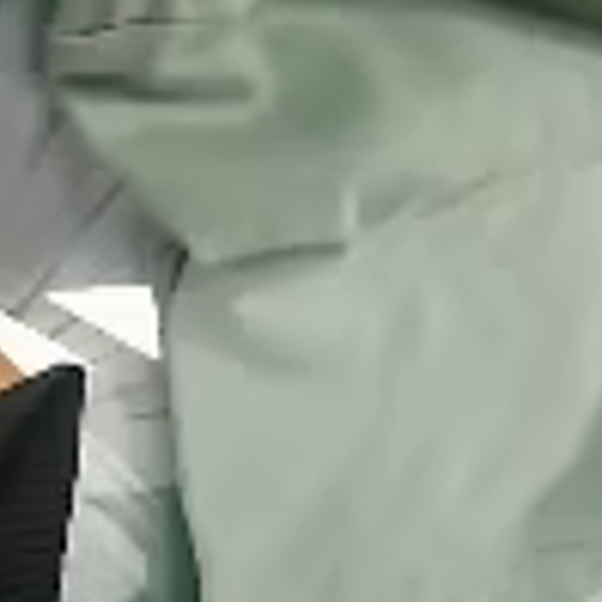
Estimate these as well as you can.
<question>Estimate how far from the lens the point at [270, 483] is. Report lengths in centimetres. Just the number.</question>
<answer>24.8</answer>
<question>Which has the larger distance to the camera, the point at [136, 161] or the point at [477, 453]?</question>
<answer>point at [477, 453]</answer>
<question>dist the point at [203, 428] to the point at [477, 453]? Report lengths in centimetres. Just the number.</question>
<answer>8.5</answer>
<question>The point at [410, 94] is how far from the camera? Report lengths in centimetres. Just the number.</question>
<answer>22.1</answer>
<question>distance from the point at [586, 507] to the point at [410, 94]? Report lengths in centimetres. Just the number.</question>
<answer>15.5</answer>
